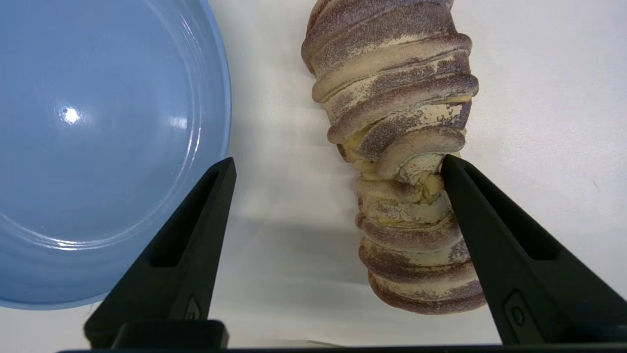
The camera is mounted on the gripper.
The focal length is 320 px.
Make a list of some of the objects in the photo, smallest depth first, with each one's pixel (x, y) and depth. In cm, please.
1. brown twisted bread: [395, 86]; 12.2 cm
2. blue plate: [111, 112]; 17.3 cm

